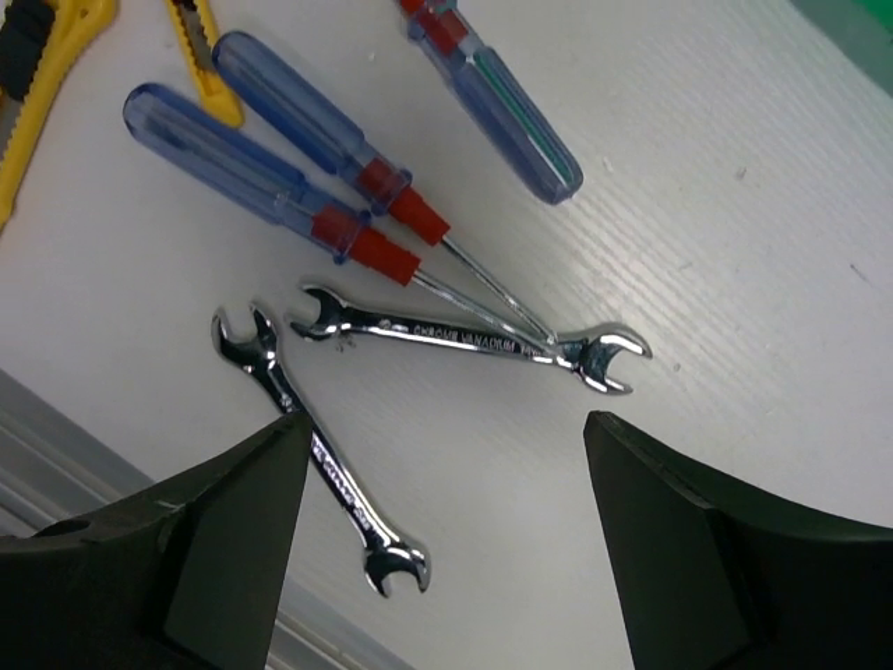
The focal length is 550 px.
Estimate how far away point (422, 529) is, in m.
0.252
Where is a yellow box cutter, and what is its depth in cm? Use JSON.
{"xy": [45, 34], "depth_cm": 19.5}
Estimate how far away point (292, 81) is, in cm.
19.6
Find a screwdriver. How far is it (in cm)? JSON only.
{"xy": [253, 70], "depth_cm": 19.4}
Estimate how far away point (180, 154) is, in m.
0.200
